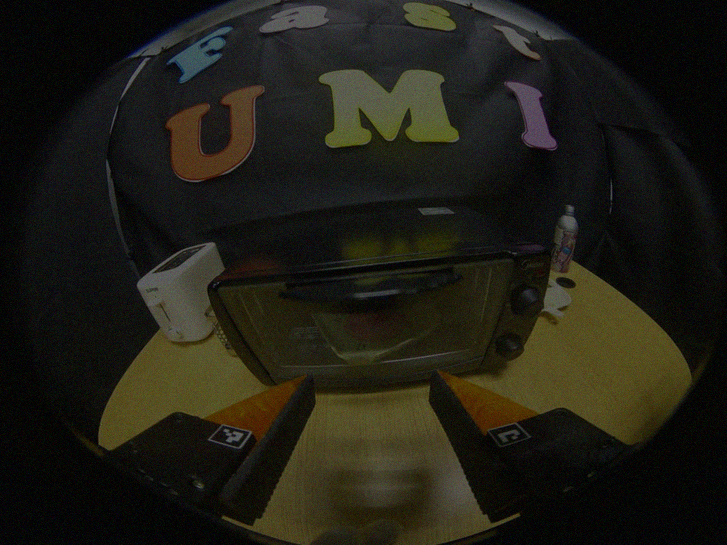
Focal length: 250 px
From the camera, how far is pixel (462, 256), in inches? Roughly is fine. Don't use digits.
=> seven inches
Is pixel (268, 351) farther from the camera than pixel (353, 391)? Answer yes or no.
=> no
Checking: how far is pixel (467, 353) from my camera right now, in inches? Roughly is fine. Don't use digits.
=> nine inches
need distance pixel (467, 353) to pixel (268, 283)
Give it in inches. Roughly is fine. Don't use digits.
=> nine inches
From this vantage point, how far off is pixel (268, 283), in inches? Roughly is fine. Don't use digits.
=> seven inches
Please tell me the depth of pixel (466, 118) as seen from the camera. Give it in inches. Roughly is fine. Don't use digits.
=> nineteen inches
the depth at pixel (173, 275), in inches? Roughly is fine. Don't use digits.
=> twelve inches
